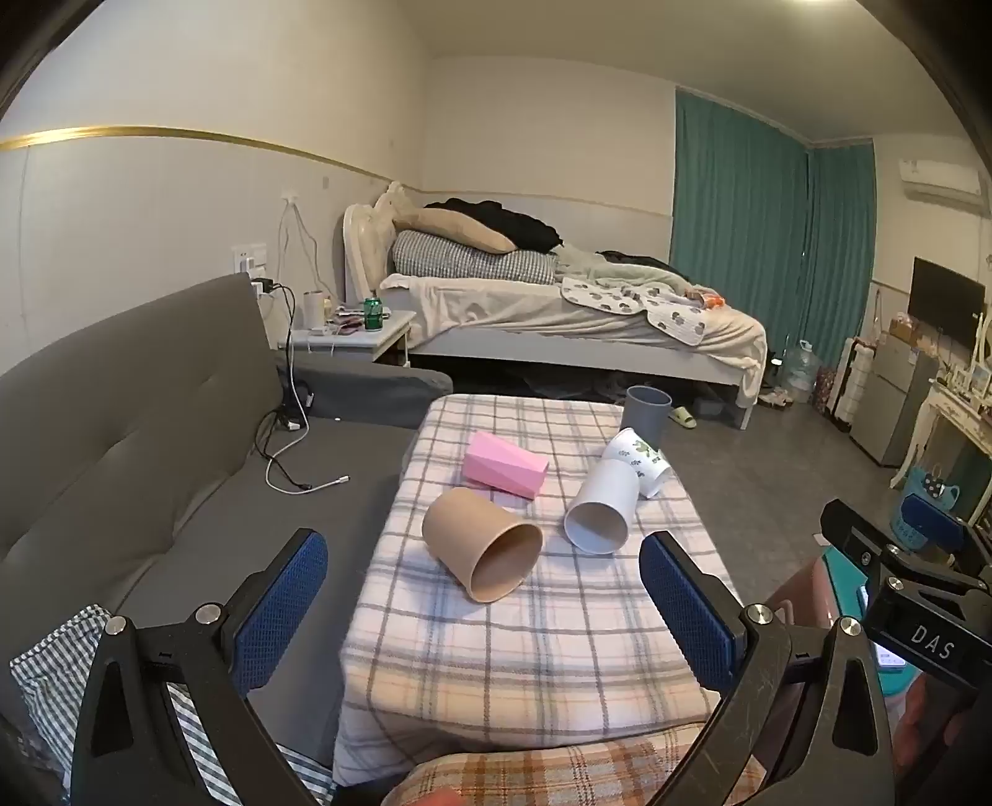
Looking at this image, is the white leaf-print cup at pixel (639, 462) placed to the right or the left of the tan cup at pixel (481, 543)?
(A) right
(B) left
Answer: (A)
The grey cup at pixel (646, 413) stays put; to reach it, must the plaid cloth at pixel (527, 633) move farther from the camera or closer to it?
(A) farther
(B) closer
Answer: (A)
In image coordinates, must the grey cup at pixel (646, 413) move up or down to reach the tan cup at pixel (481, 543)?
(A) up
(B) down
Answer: (B)
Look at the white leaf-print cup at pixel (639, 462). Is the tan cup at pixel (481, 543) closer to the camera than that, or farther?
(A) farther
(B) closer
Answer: (B)
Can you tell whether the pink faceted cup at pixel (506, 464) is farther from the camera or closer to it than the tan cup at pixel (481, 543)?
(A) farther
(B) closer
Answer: (A)
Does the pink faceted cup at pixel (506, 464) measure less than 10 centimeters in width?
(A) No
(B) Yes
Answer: (B)
